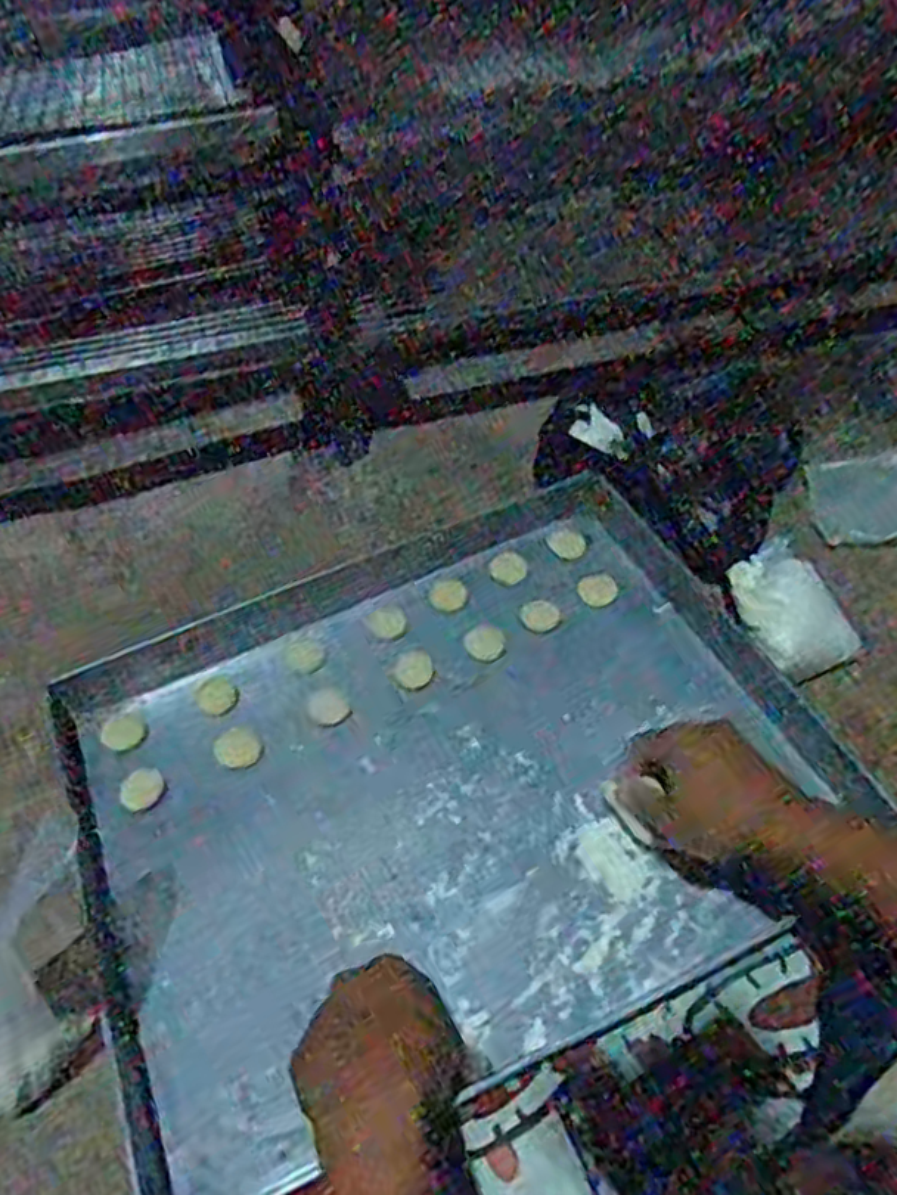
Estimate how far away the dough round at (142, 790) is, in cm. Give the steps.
Edges: (119, 790), (165, 790)
True size ≈ 3.6 cm
Size in pixels = 165 - 119 = 46 px
Focal length ≈ 900 px
Distance from the camera = focal length · true size / size in pixels = 900 · 3.6 / 46 = 70.4 cm
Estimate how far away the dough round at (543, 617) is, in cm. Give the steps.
Edges: (519, 616), (562, 616)
True size ≈ 3.7 cm
Size in pixels = 562 - 519 = 43 px
Distance from the camera = focal length · true size / size in pixels = 900 · 3.7 / 43 = 77.4 cm
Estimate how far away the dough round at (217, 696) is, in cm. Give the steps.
Edges: (195, 696), (239, 696)
True size ≈ 3.6 cm
Size in pixels = 239 - 195 = 44 px
Distance from the camera = focal length · true size / size in pixels = 900 · 3.6 / 44 = 73.6 cm
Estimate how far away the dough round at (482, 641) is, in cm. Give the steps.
Edges: (463, 642), (506, 642)
True size ≈ 3.7 cm
Size in pixels = 506 - 463 = 43 px
Distance from the camera = focal length · true size / size in pixels = 900 · 3.7 / 43 = 77.4 cm
